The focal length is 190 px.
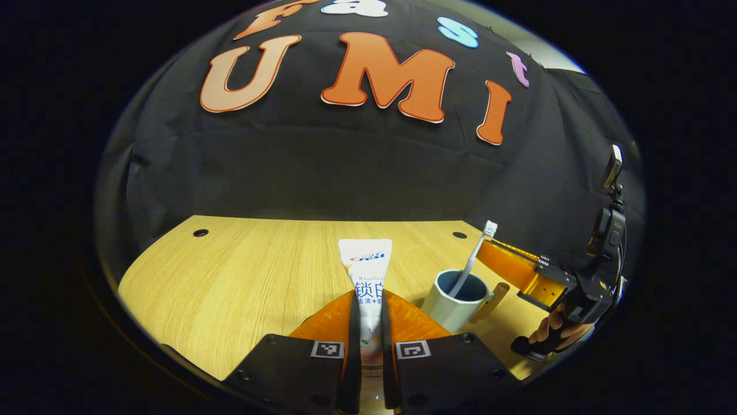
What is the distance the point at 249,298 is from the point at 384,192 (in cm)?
51.6

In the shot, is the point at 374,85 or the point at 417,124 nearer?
the point at 374,85

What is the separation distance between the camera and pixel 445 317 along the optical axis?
0.204 meters

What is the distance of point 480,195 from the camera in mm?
726

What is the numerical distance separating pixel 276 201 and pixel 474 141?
2.444 feet

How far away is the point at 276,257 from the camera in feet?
1.301

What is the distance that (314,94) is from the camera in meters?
0.382

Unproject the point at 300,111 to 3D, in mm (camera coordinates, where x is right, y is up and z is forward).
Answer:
(-184, 304, 401)

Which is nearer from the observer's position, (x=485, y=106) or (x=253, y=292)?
(x=253, y=292)

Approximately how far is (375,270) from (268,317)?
0.249 metres

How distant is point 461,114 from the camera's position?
0.500 meters

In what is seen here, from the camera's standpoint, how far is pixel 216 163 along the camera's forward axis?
403mm

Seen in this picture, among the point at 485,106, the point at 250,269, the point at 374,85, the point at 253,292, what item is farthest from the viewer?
the point at 485,106

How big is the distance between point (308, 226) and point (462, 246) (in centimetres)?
54.3

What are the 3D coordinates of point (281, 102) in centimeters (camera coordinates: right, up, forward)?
(-23.4, 33.3, 37.1)

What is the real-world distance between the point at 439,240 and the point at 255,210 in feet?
2.109

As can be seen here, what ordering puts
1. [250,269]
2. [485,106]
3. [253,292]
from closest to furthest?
[253,292]
[250,269]
[485,106]

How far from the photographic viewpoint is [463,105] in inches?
18.91

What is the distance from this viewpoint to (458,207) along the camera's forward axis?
2.401 feet

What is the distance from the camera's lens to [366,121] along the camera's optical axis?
0.464 meters

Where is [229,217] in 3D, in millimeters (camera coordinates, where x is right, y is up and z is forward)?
(-489, -21, 512)

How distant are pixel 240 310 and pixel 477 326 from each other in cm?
43.5
